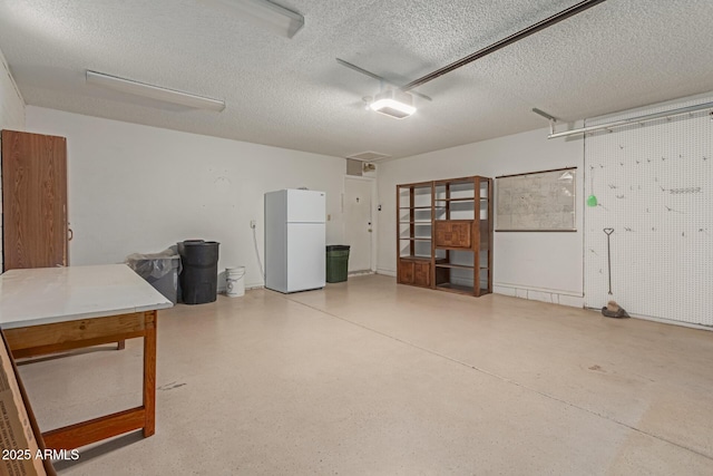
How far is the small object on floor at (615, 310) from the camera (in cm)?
416.8
